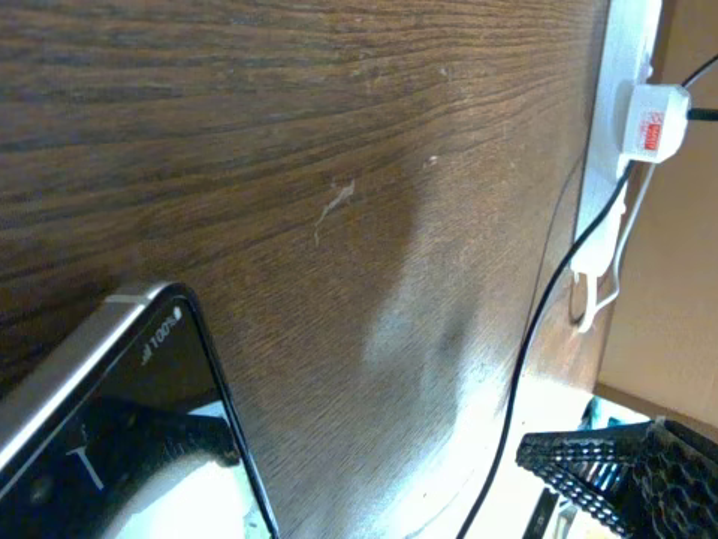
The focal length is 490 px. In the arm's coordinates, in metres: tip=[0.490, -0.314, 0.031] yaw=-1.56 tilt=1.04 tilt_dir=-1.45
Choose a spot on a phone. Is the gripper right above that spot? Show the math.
Phone: at (106, 455)
Spot straight below the gripper: (263, 377)
Error right in the picture ≈ -0.040 m
Error up in the picture ≈ 0.012 m, ignoring height (the point only appears below the landing spot because of the viewpoint)
Picture right, in the arm's axes = (cos(yaw), sin(yaw)) = (cos(-1.56), sin(-1.56)) = (0.011, -1.000)
Picture up, in the arm's axes = (-sin(yaw), cos(yaw)) = (1.000, 0.011)
Move = error right · picture right + error up · picture up = -0.040 · (0.011, -1.000) + 0.012 · (1.000, 0.011) = (0.012, 0.040) m
New position = tip + move = (0.490, -0.314) + (0.012, 0.040) = (0.502, -0.274) m
Length of the move = √(0.012² + 0.040²) = 0.042 m
Lined up (within 0.02 m)? 0.042 ≥ 0.02, so no
